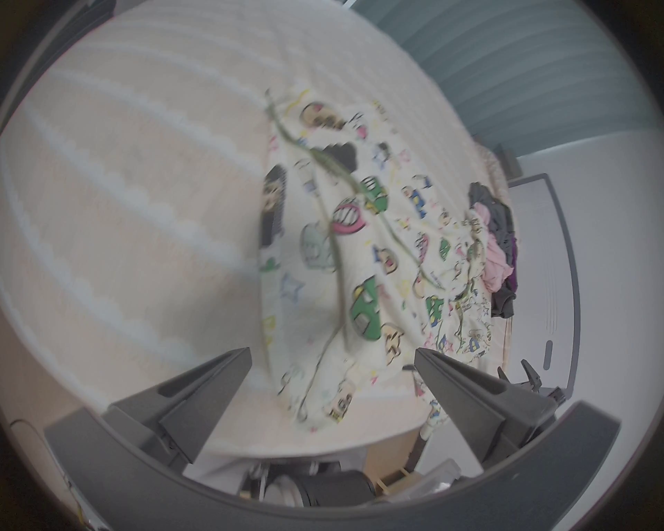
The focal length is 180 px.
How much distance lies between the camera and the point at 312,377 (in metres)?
0.140

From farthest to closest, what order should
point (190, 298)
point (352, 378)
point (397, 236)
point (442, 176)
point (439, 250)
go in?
point (442, 176)
point (439, 250)
point (397, 236)
point (352, 378)
point (190, 298)

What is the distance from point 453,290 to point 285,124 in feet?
1.176

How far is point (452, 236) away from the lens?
0.311 m

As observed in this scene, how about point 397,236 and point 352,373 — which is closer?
point 352,373

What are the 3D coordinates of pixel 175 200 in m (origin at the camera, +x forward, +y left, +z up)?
(0.100, 0.112, 0.047)

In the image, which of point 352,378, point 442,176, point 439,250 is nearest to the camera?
point 352,378

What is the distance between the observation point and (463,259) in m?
0.341

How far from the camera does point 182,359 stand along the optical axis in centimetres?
9.2

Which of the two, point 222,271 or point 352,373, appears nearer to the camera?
point 222,271

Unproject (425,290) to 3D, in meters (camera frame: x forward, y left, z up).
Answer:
(0.236, -0.135, -0.036)

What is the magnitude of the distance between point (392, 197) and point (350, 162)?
0.070m

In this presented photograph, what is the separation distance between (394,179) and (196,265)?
0.236 meters

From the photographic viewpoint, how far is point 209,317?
0.107 meters

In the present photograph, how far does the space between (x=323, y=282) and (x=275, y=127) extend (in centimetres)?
15.7

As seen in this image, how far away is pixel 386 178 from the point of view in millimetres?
206

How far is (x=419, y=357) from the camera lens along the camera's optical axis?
0.280 ft

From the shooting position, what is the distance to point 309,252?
0.153 m

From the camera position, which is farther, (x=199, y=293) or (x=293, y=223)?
(x=293, y=223)

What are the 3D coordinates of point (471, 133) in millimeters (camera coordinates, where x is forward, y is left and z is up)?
(1029, -1169, 1098)

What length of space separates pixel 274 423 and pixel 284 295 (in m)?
0.113

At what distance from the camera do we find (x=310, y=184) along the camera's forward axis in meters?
0.159

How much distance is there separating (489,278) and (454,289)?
0.917 ft
